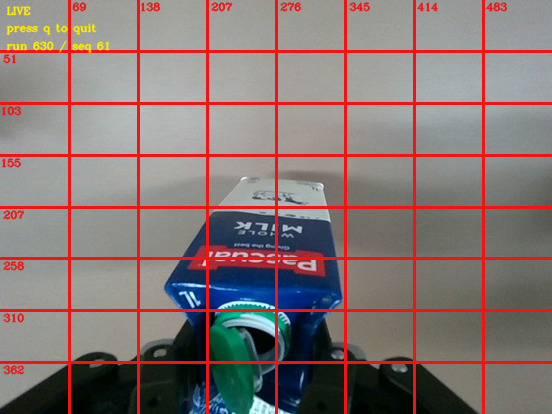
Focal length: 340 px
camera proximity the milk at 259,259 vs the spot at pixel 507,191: milk at 259,259
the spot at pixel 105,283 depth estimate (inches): 16.5
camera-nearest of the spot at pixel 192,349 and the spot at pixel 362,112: spot at pixel 192,349
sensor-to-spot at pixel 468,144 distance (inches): 14.8
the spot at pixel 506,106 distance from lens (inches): 14.4
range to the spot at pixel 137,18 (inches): 13.5
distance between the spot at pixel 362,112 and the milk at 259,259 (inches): 11.0
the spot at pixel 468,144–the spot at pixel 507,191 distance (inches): 3.0
